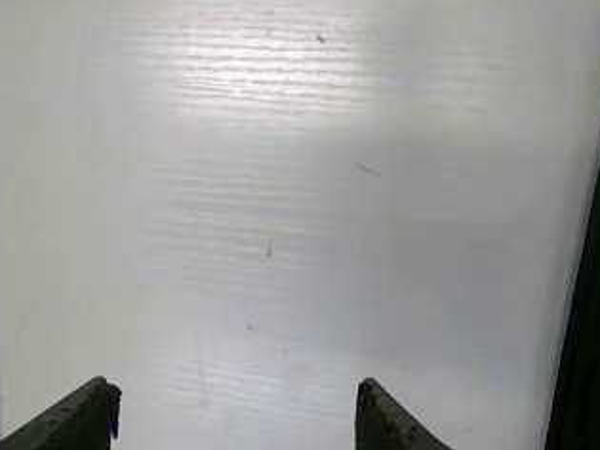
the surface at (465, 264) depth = 32.6 cm.
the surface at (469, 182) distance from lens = 32.0 cm.
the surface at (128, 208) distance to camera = 34.0 cm.
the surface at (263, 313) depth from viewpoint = 34.2 cm.
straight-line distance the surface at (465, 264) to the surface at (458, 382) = 5.5 cm.
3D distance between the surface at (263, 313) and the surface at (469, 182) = 10.7 cm.
